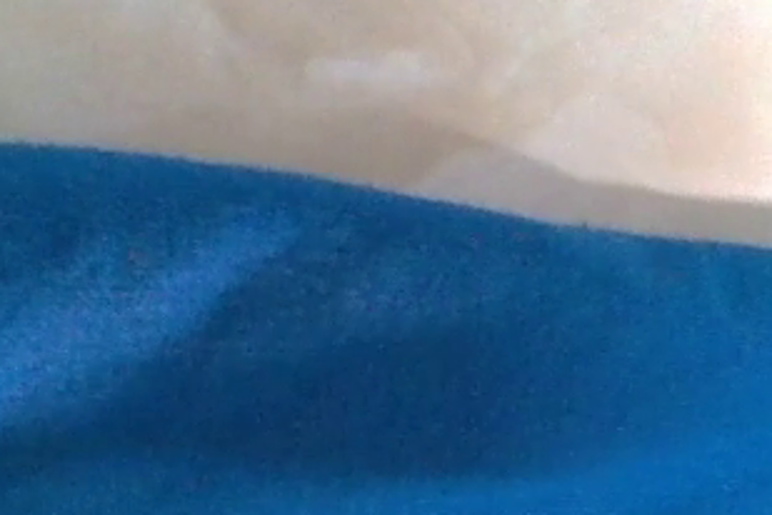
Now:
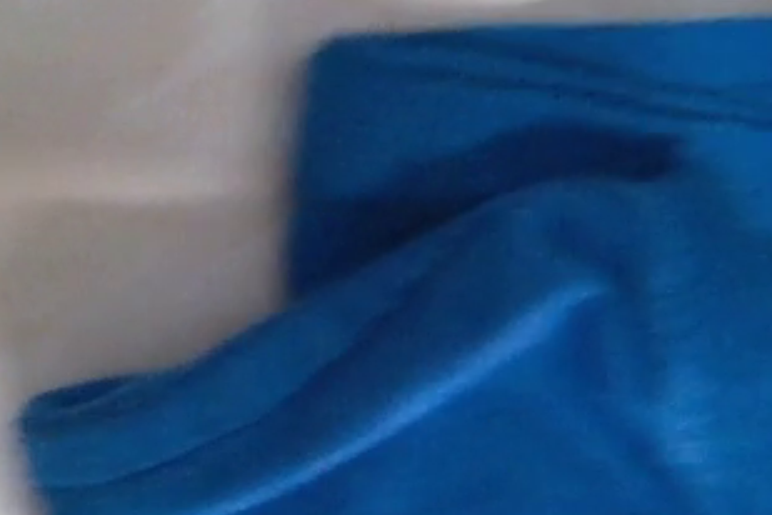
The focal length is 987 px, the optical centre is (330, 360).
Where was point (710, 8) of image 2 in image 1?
out of view
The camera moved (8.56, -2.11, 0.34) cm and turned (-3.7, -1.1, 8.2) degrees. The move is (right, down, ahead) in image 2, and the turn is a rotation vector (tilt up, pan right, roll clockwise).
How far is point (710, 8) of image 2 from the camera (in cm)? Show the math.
Same point in image 1: out of view, so can't triangulate
Estimated depth: about 16.4 cm
